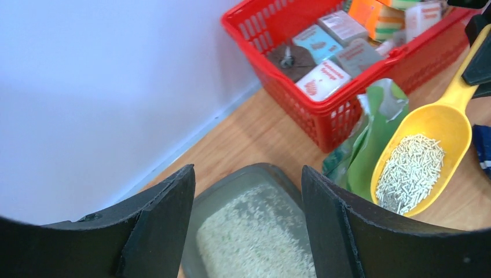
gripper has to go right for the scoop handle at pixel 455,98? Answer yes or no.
yes
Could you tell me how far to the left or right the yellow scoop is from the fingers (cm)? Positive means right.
+18.8
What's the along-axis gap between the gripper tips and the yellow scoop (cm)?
9.0
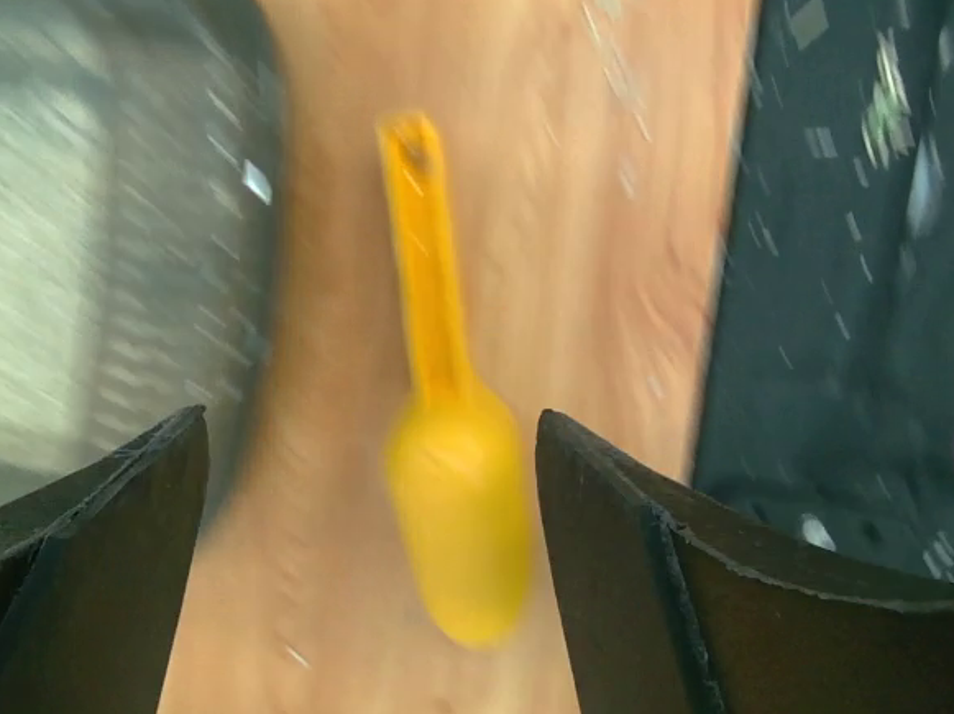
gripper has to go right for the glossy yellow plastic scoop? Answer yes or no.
yes
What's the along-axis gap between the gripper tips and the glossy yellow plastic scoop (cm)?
6.6
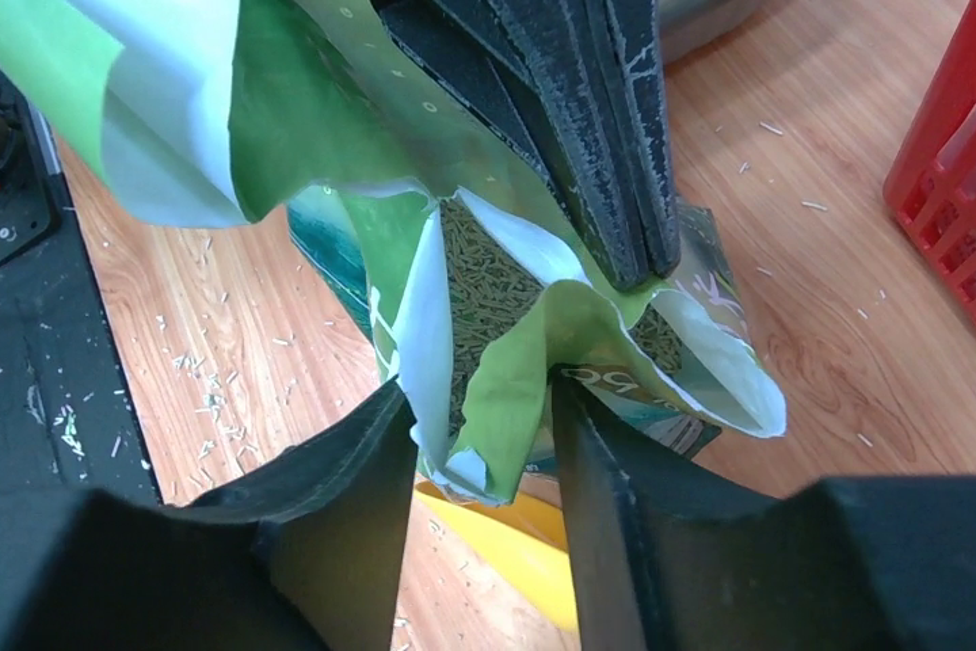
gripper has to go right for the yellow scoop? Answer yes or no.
yes
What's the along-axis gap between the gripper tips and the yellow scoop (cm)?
0.7
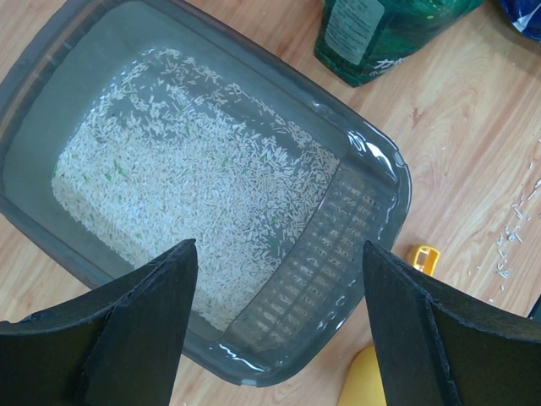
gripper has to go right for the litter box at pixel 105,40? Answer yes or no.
no
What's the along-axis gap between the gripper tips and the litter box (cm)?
26.7
